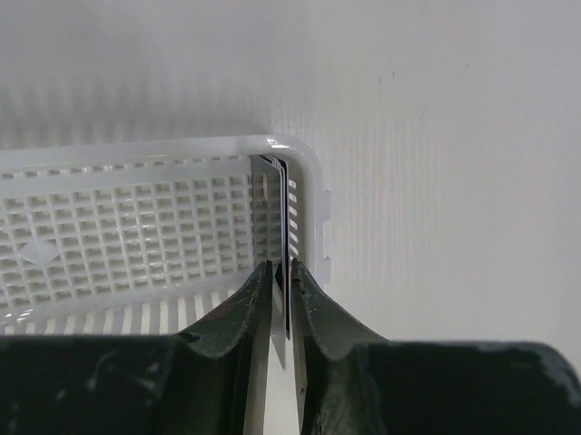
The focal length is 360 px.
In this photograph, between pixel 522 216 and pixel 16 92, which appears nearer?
pixel 16 92

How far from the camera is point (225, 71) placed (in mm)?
179

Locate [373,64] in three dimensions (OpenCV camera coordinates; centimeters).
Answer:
(4.7, -8.8, 20.0)

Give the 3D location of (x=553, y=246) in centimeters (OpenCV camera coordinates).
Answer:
(21.6, 2.1, 28.9)

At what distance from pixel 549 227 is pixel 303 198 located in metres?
0.215

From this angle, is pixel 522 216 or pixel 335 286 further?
pixel 522 216

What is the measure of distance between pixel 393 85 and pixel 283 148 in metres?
0.077

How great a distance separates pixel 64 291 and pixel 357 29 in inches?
8.34

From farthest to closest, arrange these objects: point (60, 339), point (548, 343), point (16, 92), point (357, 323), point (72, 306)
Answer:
1. point (548, 343)
2. point (72, 306)
3. point (16, 92)
4. point (357, 323)
5. point (60, 339)

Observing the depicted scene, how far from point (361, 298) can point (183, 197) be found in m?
0.139

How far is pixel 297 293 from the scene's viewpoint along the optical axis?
106 millimetres

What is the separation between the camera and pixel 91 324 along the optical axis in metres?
0.198

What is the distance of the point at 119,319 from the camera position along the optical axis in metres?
0.202

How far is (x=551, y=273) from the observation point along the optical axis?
298mm

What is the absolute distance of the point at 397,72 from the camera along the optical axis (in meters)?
0.206

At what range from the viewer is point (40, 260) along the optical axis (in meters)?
0.180

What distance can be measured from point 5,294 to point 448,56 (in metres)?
0.279

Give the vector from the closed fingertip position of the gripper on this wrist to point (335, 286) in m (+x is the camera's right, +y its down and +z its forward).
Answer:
(0.034, 0.024, 0.089)

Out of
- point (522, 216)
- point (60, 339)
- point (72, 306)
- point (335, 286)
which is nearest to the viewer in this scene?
point (60, 339)

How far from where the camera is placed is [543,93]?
24.1 centimetres

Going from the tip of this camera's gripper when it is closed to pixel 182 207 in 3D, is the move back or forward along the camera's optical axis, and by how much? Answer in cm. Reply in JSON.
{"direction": "forward", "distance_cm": 4.1}

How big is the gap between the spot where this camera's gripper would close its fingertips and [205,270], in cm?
7.3

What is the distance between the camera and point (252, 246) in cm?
20.8

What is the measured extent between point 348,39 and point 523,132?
146 mm

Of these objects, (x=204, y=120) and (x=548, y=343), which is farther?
(x=548, y=343)

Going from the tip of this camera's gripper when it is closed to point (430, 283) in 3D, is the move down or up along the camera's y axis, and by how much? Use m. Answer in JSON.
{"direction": "down", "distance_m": 0.026}

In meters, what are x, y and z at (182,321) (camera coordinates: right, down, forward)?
(-0.065, 0.061, 0.214)
